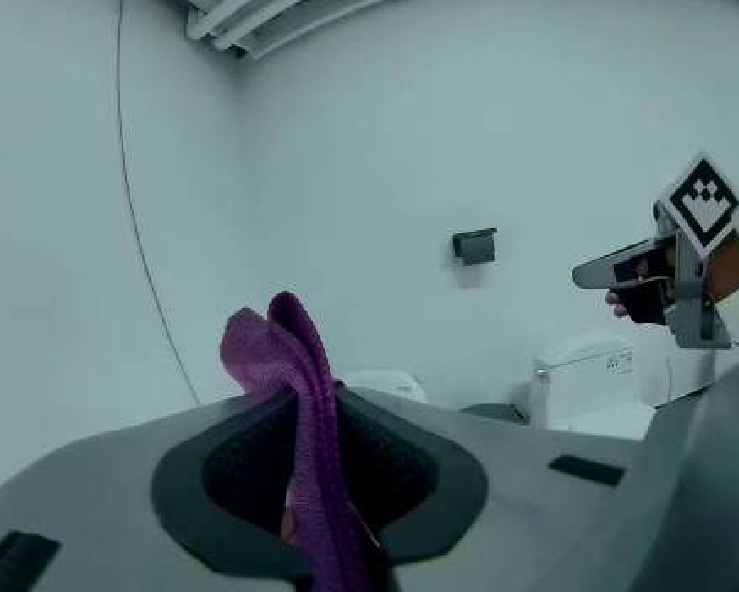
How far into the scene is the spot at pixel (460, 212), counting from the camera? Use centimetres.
116.0 centimetres.
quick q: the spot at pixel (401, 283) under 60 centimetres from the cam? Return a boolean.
False
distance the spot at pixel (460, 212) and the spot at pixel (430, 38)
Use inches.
39.8 inches.
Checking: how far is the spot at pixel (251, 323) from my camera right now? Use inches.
4.3 inches.
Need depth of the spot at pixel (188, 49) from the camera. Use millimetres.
819 millimetres.
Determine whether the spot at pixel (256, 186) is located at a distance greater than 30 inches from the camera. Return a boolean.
True
